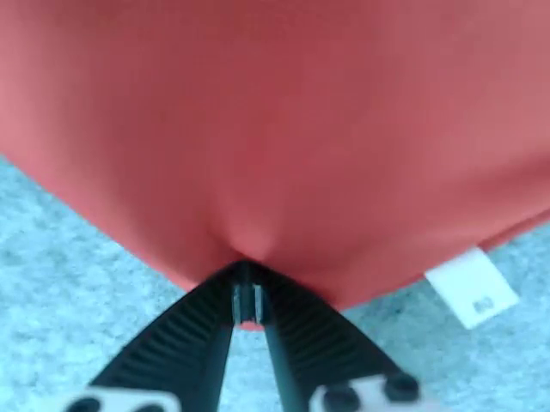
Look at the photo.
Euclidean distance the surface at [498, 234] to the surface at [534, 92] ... 0.046 m
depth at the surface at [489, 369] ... 0.179 m
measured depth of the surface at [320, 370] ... 0.085 m
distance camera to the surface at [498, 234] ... 0.127 m
